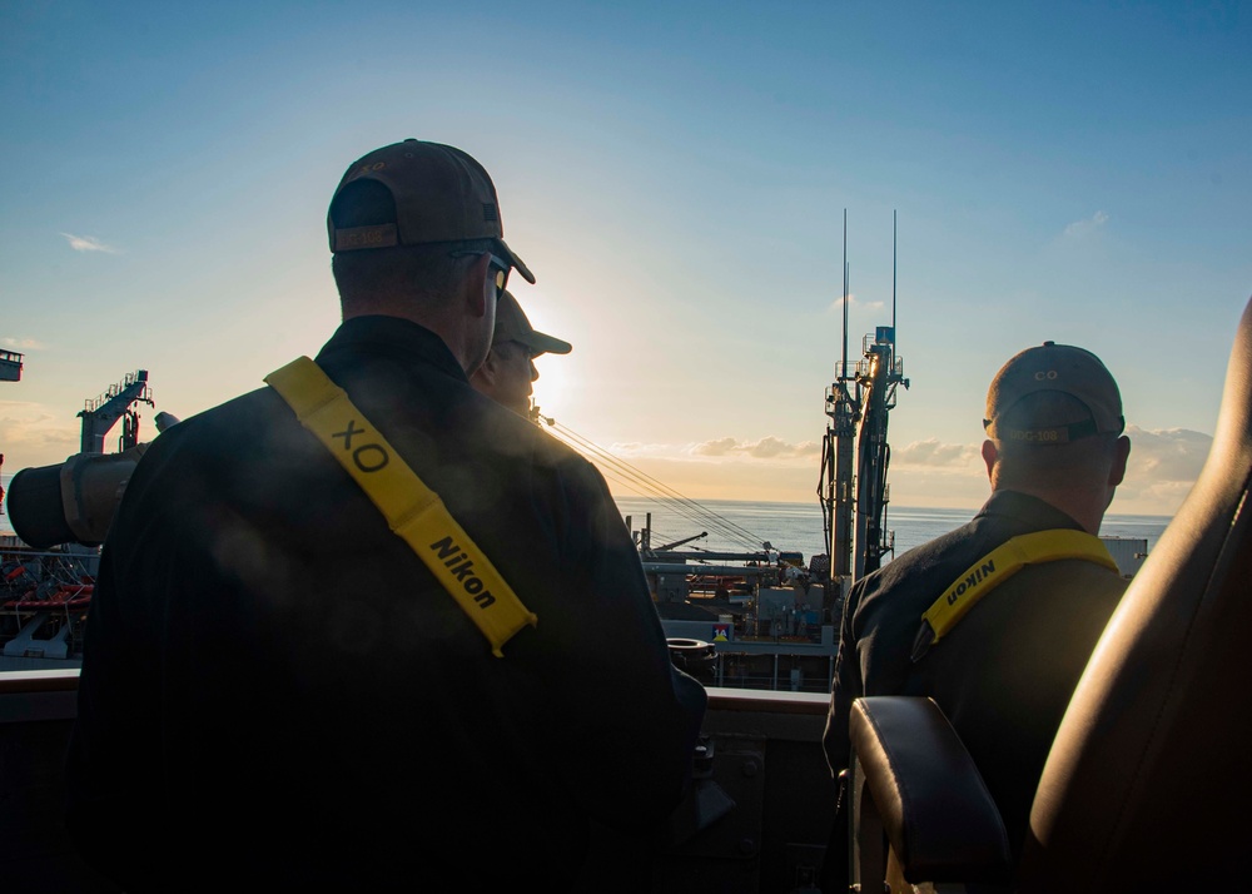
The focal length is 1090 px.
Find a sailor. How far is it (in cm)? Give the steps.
Position in the image: (374, 604)
Endpoints: (324, 885), (462, 153)
Apparent size = sqrt((462 - 324)^2 + (885 - 153)^2) = 745 px
Actual size ≈ 67.5 cm
Distance from the camera = focal length * actual size / apparent size = 1090 * 67.5 / 745 = 98.8 cm
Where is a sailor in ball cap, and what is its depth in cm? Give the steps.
Position in the image: (999, 586)
Endpoints: (845, 887), (1093, 357)
Apparent size = sqrt((1093 - 845)^2 + (887 - 357)^2) = 585 px
Actual size ≈ 76.3 cm
Distance from the camera = focal length * actual size / apparent size = 1090 * 76.3 / 585 = 142.2 cm
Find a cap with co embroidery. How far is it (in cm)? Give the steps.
Position in the image: (1059, 380)
Endpoints: (987, 395), (1119, 393)
Apparent size = sqrt((1119 - 987)^2 + (395 - 393)^2) = 132 px
Actual size ≈ 18.2 cm
Distance from the camera = focal length * actual size / apparent size = 1090 * 18.2 / 132 = 150.3 cm
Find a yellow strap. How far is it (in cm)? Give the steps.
Position in the image: (403, 500)
Endpoints: (288, 364), (516, 630)
Apparent size = sqrt((516 - 288)^2 + (630 - 364)^2) = 350 px
Actual size ≈ 30.6 cm
Distance from the camera = focal length * actual size / apparent size = 1090 * 30.6 / 350 = 95.3 cm
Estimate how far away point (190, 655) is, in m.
0.96
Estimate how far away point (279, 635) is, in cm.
94.5
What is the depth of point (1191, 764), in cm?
74.9
